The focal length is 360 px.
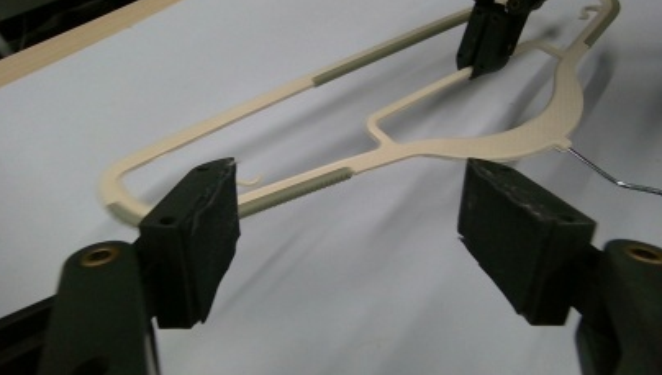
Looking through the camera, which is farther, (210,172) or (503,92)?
(503,92)

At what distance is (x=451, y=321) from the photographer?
179 mm

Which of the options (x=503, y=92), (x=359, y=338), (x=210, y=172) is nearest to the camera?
(x=210, y=172)

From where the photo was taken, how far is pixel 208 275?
3.22 inches

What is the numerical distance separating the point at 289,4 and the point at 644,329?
424 millimetres

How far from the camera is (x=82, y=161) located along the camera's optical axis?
0.26m

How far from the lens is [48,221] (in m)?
0.23

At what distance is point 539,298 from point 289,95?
0.25 m

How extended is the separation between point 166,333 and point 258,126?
0.15 meters

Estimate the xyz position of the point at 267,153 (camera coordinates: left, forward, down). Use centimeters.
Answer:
(4.5, 25.5, -2.5)

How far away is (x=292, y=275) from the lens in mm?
196

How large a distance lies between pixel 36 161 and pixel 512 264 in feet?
1.06

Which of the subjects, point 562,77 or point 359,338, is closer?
point 359,338

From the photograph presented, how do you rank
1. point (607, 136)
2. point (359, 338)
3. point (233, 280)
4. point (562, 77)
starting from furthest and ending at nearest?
point (607, 136) > point (562, 77) > point (233, 280) > point (359, 338)

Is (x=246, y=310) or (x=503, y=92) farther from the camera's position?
(x=503, y=92)

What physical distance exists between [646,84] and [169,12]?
1.560 feet

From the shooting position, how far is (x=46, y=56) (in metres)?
0.39

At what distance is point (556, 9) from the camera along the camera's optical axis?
0.35 meters

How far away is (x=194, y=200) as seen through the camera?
0.08 meters

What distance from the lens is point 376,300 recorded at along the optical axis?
0.611ft

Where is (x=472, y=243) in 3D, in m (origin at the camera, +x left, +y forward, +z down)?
(-0.039, 0.098, 0.015)

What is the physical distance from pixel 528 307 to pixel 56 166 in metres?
0.31

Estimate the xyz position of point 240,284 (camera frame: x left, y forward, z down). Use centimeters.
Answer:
(5.0, 19.4, 5.3)
